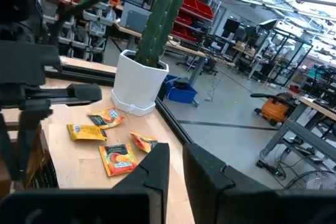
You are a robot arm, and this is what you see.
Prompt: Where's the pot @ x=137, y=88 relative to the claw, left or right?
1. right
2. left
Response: 2. left

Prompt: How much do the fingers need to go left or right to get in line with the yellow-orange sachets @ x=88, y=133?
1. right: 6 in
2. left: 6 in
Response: 2. left: 6 in

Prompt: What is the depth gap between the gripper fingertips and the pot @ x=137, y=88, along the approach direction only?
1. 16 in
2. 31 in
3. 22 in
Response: 1. 16 in

